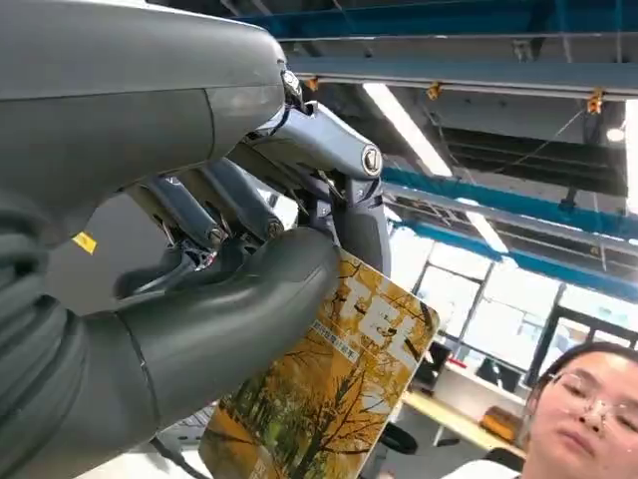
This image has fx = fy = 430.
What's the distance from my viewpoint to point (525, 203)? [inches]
127.5 inches.
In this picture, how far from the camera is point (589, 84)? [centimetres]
172.8 centimetres.
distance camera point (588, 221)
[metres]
2.911 metres.
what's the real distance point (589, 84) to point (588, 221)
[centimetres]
151.0 centimetres.
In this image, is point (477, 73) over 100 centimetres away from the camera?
Yes.
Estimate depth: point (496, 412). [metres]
2.109 metres.
